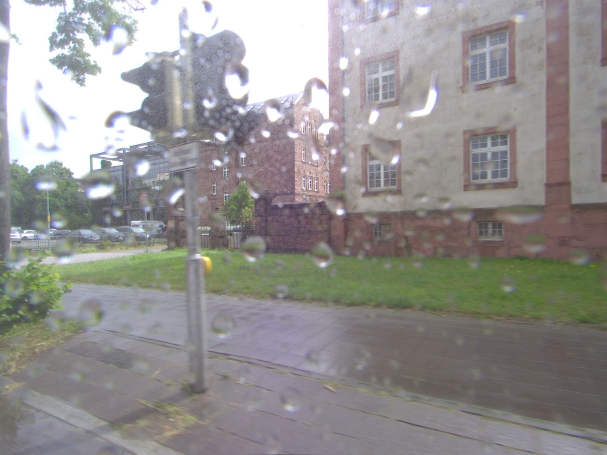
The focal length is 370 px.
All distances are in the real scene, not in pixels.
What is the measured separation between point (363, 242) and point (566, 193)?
22.2 feet

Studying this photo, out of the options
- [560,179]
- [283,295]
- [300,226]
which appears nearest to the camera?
[283,295]

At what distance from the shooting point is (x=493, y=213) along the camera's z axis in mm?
13051

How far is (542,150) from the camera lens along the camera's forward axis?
40.9ft

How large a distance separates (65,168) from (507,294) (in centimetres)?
8888

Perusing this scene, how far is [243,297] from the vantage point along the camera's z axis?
7.05 metres

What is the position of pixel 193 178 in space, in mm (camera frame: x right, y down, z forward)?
(-18733, -8042, 62431)

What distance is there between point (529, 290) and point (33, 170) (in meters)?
91.0

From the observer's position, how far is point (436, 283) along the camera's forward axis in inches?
290

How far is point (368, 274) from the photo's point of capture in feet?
28.6

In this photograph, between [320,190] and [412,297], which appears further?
[320,190]

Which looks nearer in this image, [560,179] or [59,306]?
[59,306]

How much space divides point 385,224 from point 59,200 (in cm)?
7238

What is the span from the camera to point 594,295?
237 inches

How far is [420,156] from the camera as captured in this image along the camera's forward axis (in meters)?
14.2

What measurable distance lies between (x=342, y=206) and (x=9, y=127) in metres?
12.0

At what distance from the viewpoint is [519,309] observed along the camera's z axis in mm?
5388

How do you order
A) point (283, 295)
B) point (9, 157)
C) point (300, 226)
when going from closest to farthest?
point (9, 157) → point (283, 295) → point (300, 226)

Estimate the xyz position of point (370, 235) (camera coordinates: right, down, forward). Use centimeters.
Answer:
(267, 31, 1512)

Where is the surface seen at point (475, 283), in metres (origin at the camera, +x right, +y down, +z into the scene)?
(3.25, 1.02, 7.24)

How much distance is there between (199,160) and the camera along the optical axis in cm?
322

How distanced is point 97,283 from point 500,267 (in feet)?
34.0

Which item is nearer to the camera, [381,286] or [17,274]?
[17,274]
